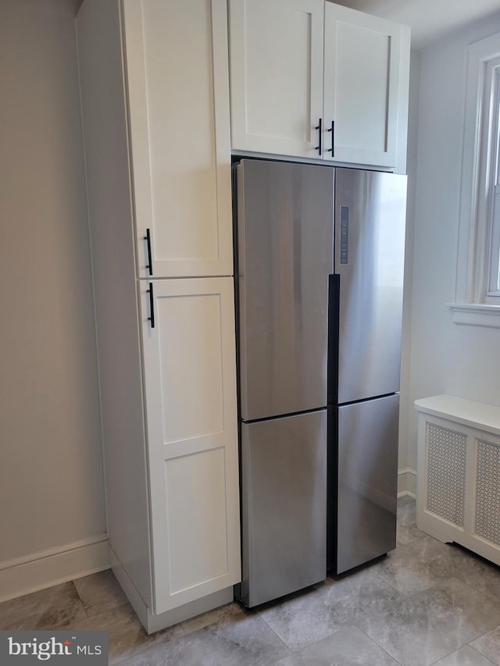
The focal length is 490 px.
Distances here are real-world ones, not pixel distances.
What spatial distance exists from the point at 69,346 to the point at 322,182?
127cm

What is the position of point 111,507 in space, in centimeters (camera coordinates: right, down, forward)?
(-63, 80, 221)

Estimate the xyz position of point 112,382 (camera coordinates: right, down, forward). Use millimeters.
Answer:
(-574, 208, 2023)

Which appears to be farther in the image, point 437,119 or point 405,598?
point 437,119

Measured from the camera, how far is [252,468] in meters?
1.90

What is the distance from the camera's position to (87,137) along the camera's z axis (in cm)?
200

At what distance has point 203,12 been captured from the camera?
165 centimetres

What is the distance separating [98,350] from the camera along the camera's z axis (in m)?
2.17

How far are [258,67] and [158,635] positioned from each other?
216 cm

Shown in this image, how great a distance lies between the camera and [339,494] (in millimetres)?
2117

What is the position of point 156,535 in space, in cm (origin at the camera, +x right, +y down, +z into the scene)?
(-34, 73, 176)

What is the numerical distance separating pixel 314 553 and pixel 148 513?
78cm

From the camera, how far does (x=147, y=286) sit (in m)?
1.64

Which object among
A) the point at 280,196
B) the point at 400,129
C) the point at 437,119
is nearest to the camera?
the point at 280,196

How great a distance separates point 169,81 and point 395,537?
7.14 ft

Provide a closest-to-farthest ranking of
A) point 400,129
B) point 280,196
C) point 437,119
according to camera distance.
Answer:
point 280,196 < point 400,129 < point 437,119

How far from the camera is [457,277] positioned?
2.59m

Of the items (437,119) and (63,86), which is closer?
(63,86)

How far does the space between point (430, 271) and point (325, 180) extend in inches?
44.7

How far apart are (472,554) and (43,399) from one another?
2.13 meters

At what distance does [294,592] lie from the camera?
81.7 inches

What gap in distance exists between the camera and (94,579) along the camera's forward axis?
7.25ft

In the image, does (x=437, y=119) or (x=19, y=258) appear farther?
(x=437, y=119)
